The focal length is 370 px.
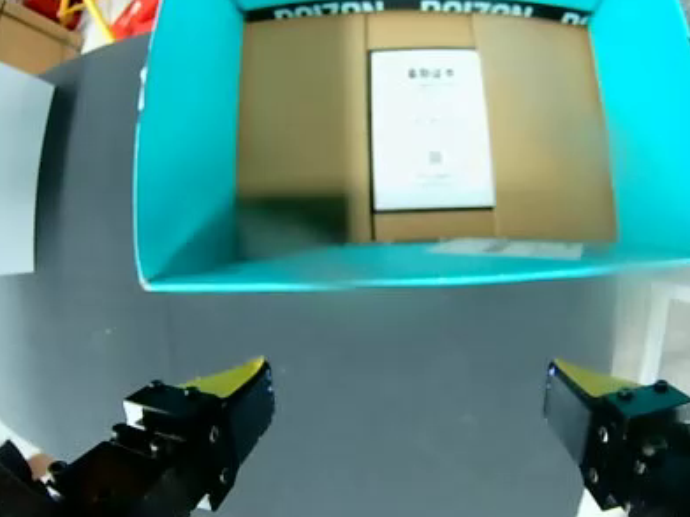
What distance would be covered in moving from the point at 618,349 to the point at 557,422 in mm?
320

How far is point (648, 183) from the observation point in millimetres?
241

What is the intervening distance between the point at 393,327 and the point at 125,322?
0.329 meters

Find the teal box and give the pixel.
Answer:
(430, 259)

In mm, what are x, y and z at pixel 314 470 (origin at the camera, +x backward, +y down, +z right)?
(-376, 240, -44)

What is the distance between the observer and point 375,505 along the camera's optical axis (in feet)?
1.209

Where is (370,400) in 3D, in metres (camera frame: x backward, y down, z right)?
(-0.359, 0.143, 0.022)

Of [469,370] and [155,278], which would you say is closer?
[155,278]

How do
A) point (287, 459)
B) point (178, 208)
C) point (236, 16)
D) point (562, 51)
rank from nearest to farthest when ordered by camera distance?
point (178, 208) → point (562, 51) → point (236, 16) → point (287, 459)

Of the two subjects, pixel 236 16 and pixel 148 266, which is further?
pixel 236 16

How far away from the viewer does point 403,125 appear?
33.7 cm

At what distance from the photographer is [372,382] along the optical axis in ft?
1.173

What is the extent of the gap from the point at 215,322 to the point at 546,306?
0.340 metres

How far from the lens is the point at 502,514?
34.6 centimetres

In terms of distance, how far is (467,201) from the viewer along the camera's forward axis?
332 mm

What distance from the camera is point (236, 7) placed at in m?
0.319

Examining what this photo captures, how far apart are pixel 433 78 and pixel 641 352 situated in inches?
15.69

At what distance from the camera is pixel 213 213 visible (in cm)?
32.0
